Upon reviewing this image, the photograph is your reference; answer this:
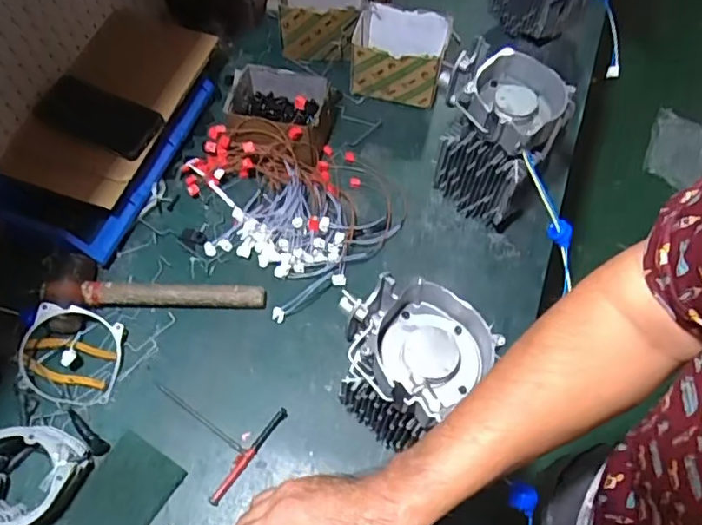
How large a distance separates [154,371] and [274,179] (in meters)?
0.309

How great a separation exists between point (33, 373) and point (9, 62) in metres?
0.394

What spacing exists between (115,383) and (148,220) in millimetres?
233

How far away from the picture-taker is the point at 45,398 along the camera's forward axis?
0.678m

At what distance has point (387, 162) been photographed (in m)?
0.874

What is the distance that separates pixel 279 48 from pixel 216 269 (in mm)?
425

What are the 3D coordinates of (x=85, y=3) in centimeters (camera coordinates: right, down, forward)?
(-37.9, -36.9, 81.3)

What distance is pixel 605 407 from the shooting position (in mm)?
385

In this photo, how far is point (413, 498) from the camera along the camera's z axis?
1.304 ft

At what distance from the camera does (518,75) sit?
2.379 ft

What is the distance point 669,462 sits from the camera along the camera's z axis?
296 mm

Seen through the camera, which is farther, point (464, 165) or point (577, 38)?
point (577, 38)

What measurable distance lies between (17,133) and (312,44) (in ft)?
1.488

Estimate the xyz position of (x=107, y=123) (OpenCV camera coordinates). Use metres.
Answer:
(-0.323, -0.184, 0.752)

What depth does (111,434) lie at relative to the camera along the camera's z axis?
2.196ft

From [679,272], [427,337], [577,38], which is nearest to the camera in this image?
[679,272]

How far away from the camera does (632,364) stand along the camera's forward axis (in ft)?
1.235

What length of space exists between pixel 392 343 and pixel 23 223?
1.640 ft

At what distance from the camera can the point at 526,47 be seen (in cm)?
101.9

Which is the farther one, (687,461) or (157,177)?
(157,177)

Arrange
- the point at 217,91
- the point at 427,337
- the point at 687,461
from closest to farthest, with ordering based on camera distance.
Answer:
the point at 687,461
the point at 427,337
the point at 217,91

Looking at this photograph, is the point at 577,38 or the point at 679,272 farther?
the point at 577,38

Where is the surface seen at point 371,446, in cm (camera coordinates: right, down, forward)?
(2.4, 21.8, 67.1)
